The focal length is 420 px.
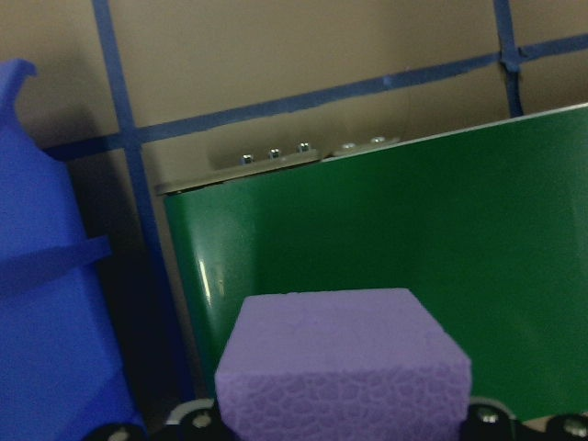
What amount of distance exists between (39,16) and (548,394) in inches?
14.20

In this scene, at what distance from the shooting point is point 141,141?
269 mm

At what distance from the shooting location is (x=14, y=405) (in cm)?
16.7

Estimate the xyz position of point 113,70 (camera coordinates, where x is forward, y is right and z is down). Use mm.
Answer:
(267, -116, -95)

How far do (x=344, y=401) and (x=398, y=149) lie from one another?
13.0cm

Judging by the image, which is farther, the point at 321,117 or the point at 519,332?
the point at 321,117

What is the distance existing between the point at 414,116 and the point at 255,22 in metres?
0.115

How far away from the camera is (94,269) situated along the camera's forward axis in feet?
0.856

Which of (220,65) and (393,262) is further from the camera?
(220,65)

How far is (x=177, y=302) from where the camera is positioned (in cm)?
27.6

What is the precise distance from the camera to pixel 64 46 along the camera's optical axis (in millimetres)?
266

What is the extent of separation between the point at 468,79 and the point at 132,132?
214 millimetres

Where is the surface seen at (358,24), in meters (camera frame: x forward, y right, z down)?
(0.265, 0.038, -0.123)

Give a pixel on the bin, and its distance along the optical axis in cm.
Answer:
(50,304), 20.8 cm

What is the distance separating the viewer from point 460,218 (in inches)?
8.03

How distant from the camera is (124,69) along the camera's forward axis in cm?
26.7

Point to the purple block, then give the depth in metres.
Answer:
[342,363], 0.106 metres

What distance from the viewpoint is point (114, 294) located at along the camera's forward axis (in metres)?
0.277
